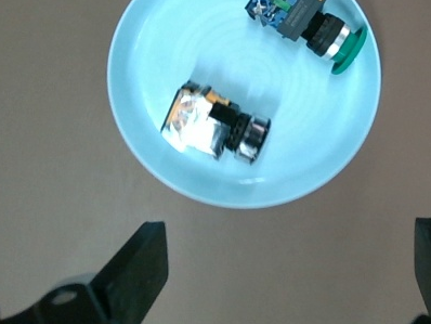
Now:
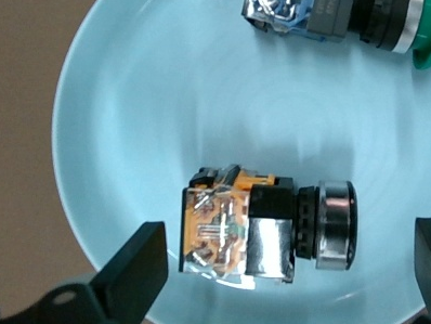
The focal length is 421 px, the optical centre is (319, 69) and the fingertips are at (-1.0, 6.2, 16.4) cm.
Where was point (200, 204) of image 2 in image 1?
[184, 100]
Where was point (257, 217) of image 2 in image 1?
[212, 118]
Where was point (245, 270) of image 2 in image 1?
[195, 144]
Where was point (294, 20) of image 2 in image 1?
[271, 21]
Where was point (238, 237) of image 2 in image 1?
[198, 125]
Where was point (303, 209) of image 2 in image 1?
[238, 124]
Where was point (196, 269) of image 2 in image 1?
[169, 134]
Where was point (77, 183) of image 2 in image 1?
[117, 64]
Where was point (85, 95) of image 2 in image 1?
[138, 16]
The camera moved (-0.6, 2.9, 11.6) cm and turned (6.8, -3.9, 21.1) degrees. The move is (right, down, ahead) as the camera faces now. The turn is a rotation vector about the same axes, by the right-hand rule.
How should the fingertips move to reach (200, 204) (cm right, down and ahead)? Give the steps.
In image 1: (184, 100)
Lens distortion: small
Without the rotation = (184, 100) rotated by (-6.8, 3.9, -21.1) degrees = (241, 191)
Shift in x = 241 - 200 = 41 px
Pixels from centre = 241 - 319 = -78 px
Depth = (focal length * move right - pixels from centre * move ahead) / shift = (421 * (-0.6) - (-78) * 11.6) / 41 = (-252.6 - (-904.8)) / 41 = 652.2 / 41 = 15.9 cm
Right of the camera = (x - centre x) * depth / focal length = (200 - 319) * 15.9 / 421 = -4.5 cm
Down from the camera = (y - centre y) * depth / focal length = (204 - 69) * 15.9 / 421 = 5.1 cm
From the fingertips = (right, down, depth) - fingertips = (-4.5, 5.1, 15.9) - (-1.0, 6.2, 16.4) = (-3.5, -1.1, -0.5) cm
Between the fingers? maybe
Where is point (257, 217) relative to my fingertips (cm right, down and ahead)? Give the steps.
In image 1: (212, 118)
Lens distortion: small
Without the rotation = (212, 118) rotated by (-6.8, 3.9, -21.1) degrees = (273, 198)
Shift in y = 198 - 217 = -19 px
Pixels from centre = 198 - 69 = 129 px
Depth = (focal length * move down - pixels from centre * move ahead) / shift = (421 * 2.9 - 129 * 11.6) / (-19) = (1220.9 - 1496.4) / (-19) = -275.5 / (-19) = 14.5 cm
Right of the camera = (x - centre x) * depth / focal length = (257 - 319) * 14.5 / 421 = -2.1 cm
Down from the camera = (y - centre y) * depth / focal length = (217 - 69) * 14.5 / 421 = 5.1 cm
From the fingertips = (right, down, depth) - fingertips = (-2.1, 5.1, 14.5) - (-1.0, 6.2, 16.4) = (-1.1, -1.1, -1.9) cm
Between the fingers? maybe
